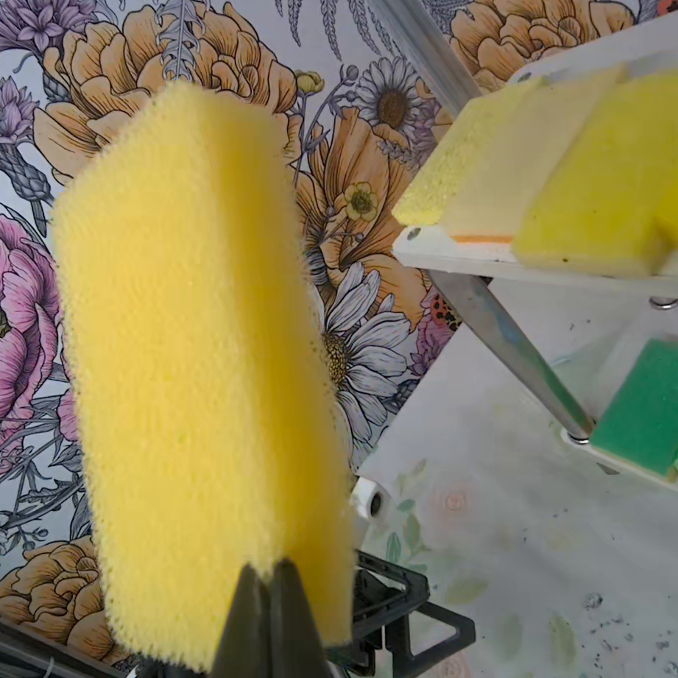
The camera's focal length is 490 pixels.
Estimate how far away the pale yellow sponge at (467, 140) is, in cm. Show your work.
Physical size ≈ 13.1 cm
Opposite edges: (406, 225), (508, 85)
Size in pixels = √((508 - 406)² + (225 - 85)²) = 173 px
Depth = focal length × physical size / size in pixels = 490 × 13.1 / 173 = 37.1 cm
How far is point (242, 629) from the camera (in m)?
0.073
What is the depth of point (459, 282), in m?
0.404
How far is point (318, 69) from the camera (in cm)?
72.3
